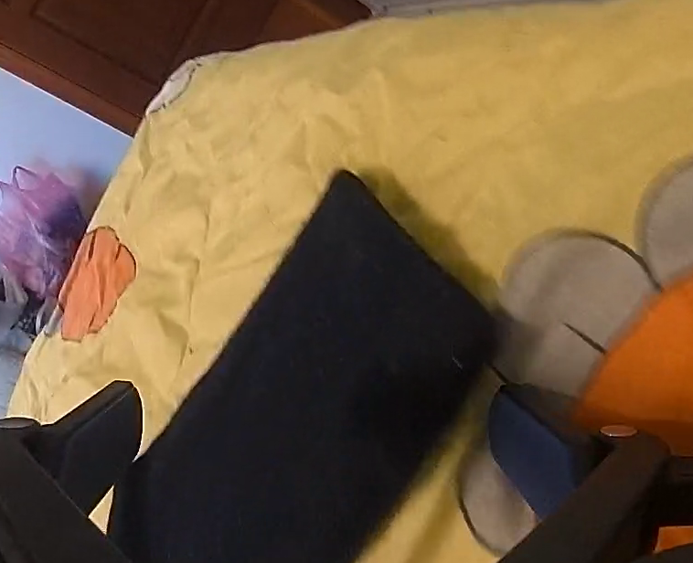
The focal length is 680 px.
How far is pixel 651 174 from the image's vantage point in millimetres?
126

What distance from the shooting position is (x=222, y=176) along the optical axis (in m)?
0.31

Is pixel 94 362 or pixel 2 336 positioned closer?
pixel 94 362

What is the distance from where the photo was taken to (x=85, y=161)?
2085 millimetres

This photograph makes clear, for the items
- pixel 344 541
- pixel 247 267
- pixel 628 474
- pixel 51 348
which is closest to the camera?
pixel 628 474

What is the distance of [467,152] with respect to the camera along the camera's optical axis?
6.86 inches

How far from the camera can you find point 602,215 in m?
0.13

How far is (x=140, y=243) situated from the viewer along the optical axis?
37.7cm

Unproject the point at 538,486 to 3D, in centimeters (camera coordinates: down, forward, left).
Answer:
(3.7, 11.4, -3.4)

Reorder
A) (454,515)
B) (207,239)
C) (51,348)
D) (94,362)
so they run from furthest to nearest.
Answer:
(51,348) → (94,362) → (207,239) → (454,515)

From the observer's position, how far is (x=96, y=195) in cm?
204.0

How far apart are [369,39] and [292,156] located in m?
0.05

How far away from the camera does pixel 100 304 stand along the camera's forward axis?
404 mm

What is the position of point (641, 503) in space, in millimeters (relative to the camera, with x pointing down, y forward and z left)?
(29, 78, -37)

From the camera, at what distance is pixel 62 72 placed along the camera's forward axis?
76.78 inches

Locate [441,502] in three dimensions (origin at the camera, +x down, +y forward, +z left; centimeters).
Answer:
(5.0, 14.9, -2.2)

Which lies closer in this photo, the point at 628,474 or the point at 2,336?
the point at 628,474

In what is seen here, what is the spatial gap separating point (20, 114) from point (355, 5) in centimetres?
130.7

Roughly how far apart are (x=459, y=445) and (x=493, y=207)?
0.06 m

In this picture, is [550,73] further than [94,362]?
No

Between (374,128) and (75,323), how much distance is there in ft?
1.01

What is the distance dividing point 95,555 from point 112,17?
2.23 metres

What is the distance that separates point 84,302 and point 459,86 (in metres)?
0.34
